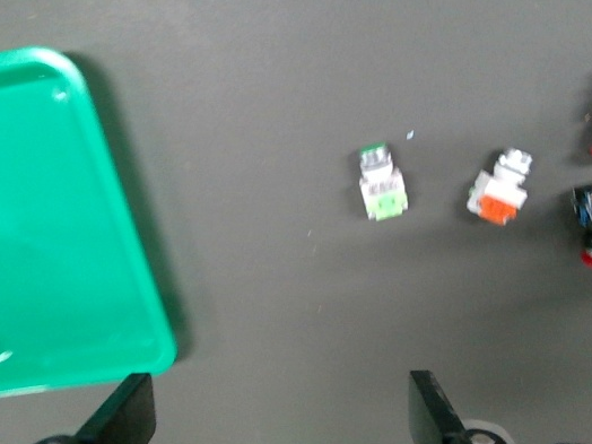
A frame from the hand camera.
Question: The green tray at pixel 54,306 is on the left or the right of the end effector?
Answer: From what I can see, left.

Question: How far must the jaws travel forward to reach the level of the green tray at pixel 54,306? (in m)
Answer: 0.303 metres from the fingertips.

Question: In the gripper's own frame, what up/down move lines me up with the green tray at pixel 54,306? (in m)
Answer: It's 0.042 metres down.

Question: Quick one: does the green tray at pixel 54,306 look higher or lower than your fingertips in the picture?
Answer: In the picture, the green tray at pixel 54,306 appears higher than the fingertips.

